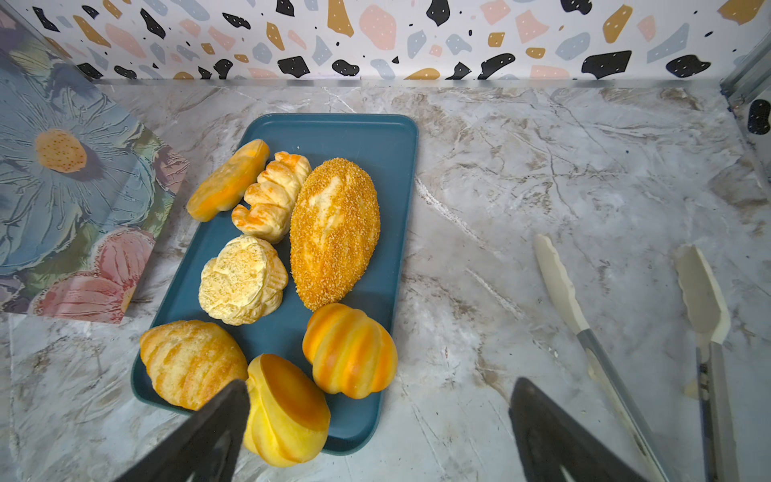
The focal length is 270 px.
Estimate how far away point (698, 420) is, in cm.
21.6
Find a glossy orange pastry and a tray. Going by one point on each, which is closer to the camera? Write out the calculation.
Glossy orange pastry: at (218, 195), depth ≈ 32.8 cm
Tray: at (376, 139), depth ≈ 38.8 cm
Compare the depths: 32.8 < 38.8
Closer to the camera: glossy orange pastry
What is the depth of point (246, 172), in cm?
34.3
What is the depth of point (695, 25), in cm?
33.9
